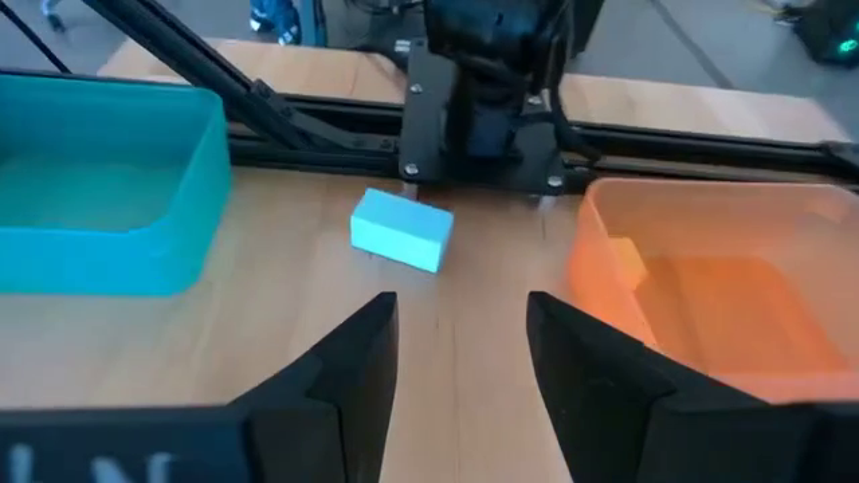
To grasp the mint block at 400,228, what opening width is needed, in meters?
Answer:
The mint block at 400,228: about 0.044m.
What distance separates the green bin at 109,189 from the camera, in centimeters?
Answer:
Depth: 31.0cm.
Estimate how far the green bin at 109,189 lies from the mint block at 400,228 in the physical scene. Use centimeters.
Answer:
Around 21.9cm.
